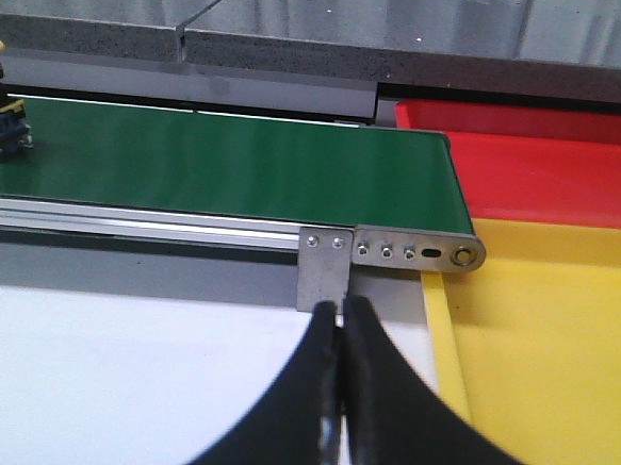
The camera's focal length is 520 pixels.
Left or right: which way must the jaws travel to line up with the yellow tray at <564, 337>? Reply in plain English.
Going by the photo, right.

In the direction the gripper is pointing, how far off is the yellow tray at <564, 337>? Reply in plain English.
The yellow tray at <564, 337>: 19.3 cm.

